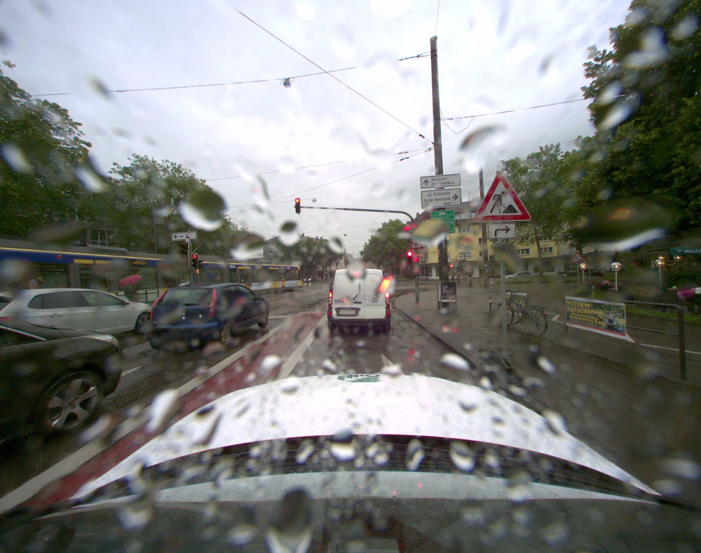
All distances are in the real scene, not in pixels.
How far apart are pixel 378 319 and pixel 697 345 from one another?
25.3 feet

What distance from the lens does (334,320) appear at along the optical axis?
692cm

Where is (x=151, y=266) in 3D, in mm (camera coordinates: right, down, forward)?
(-11408, -463, 14707)

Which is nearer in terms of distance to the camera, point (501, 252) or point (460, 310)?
point (460, 310)

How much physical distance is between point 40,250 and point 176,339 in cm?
1020

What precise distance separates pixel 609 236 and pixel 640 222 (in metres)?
1.84

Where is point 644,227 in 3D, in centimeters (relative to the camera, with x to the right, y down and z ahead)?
(1584, -256, 1438)

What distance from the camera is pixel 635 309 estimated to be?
37.1ft

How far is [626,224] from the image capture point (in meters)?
15.0

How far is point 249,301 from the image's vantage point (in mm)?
7110

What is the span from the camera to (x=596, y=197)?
15.7 metres

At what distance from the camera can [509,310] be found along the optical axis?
24.9 feet

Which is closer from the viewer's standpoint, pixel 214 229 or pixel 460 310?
pixel 460 310

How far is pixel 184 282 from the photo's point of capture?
5.53 meters

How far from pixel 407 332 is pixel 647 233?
16700 millimetres

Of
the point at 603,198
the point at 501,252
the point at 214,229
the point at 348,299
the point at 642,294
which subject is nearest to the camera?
the point at 348,299

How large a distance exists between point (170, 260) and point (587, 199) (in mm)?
25818

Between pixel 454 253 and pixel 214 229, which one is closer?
pixel 454 253

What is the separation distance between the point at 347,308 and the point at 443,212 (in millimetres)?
7024

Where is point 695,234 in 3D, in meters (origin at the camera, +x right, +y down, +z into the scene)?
(23.86, -2.79, 18.38)

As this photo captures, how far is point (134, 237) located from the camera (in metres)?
35.4

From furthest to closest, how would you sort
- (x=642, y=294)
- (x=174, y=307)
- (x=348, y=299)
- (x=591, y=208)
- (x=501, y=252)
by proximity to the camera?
(x=501, y=252) → (x=591, y=208) → (x=642, y=294) → (x=348, y=299) → (x=174, y=307)

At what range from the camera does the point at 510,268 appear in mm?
52849
